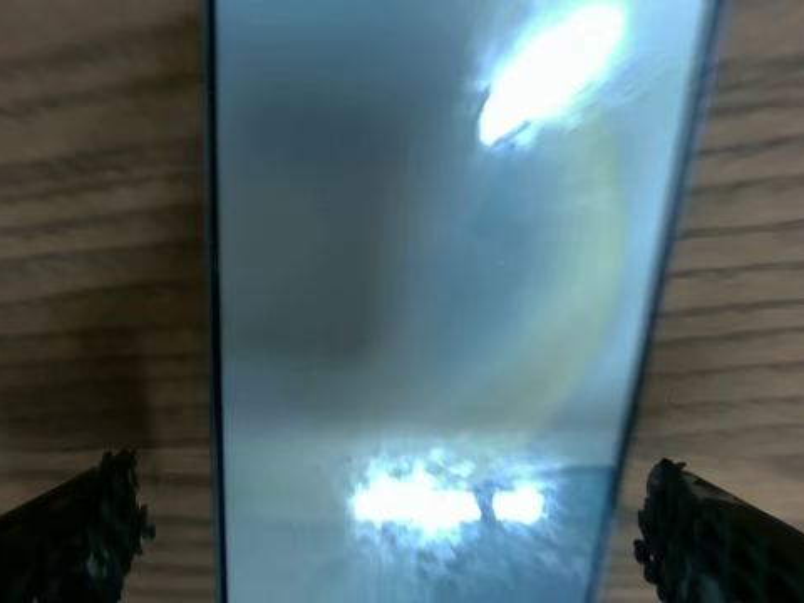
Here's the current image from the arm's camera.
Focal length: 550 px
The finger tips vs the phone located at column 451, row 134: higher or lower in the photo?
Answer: Lower.
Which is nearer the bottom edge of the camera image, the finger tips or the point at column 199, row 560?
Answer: The point at column 199, row 560.
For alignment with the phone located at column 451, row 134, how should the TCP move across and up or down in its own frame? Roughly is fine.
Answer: 1 cm to the right / 6 cm up.
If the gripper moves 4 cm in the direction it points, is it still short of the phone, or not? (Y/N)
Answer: N.
